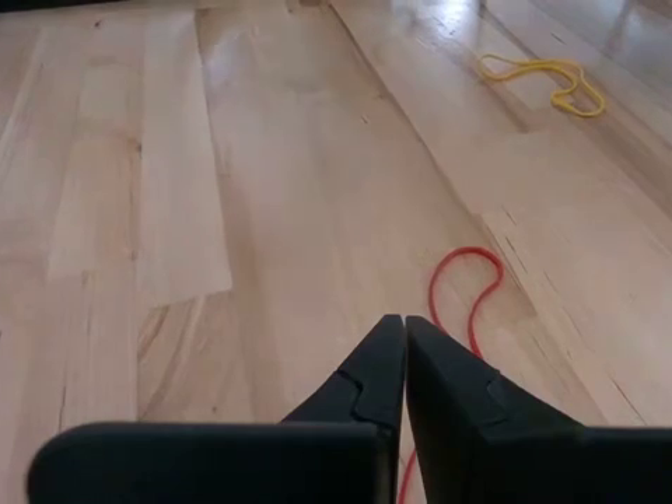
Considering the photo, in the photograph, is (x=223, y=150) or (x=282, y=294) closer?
(x=282, y=294)

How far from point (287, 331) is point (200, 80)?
25.2 cm

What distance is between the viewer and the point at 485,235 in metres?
0.249

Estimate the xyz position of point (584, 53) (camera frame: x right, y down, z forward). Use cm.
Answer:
(22.2, -17.7, 39.0)

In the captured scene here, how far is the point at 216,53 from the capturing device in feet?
1.329

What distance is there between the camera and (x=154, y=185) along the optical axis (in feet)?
0.948

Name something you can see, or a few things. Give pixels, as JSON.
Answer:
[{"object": "red band", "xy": [462, 286]}]

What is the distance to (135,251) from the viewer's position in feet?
0.829

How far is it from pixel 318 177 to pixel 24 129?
218 millimetres

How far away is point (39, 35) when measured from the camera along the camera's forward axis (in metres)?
0.438

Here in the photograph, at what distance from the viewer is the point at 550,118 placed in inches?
12.78

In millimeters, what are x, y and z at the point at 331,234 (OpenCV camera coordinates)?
(-2, -10, 254)

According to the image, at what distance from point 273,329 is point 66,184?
0.582 feet

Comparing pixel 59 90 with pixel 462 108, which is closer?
pixel 462 108

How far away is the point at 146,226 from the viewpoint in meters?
0.266

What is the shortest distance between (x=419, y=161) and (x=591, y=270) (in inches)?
4.89

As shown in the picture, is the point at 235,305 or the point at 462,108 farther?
the point at 462,108

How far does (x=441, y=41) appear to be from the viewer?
41.2 centimetres
